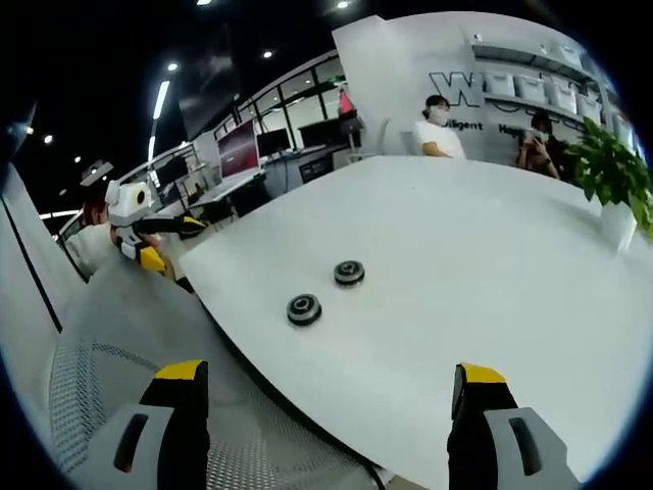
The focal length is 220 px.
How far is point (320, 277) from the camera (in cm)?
32.9
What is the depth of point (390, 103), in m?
1.89
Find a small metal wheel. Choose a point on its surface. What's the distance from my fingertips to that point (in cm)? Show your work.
Where the fingertips would meet: at (335, 359), depth ≈ 12.5 cm
Small metal wheel: at (304, 308), depth ≈ 25.4 cm
Ahead = object depth − fingertip depth = 25.4 − 12.5 = 12.9 cm
Right of the fingertips ≈ -3.3 cm
Down from the fingertips ≈ -0.4 cm
Distance = √(ahead² + right² + down²) = √(12.9² + (-3.3)² + (-0.4)²) = 13.3 cm
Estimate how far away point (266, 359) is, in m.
0.22
